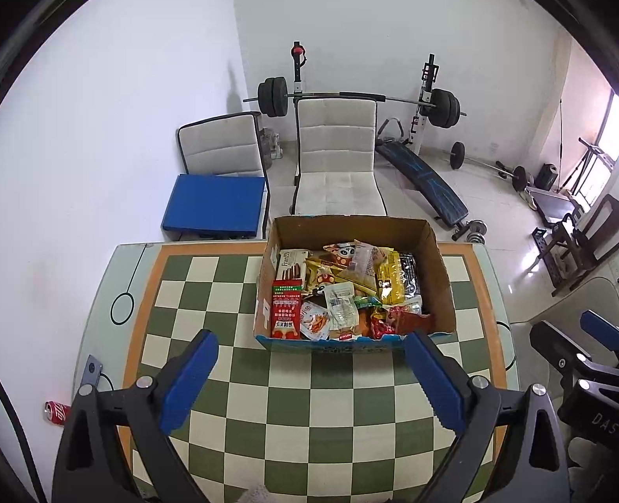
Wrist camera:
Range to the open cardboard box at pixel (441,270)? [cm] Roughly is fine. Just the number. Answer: 40
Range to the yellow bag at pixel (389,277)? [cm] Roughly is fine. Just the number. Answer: 45
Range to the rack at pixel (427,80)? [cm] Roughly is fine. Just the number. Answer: 119
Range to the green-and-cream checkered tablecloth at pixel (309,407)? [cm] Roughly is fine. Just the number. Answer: 36
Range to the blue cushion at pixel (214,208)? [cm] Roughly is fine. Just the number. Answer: 95
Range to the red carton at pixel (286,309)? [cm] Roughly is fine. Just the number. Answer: 44
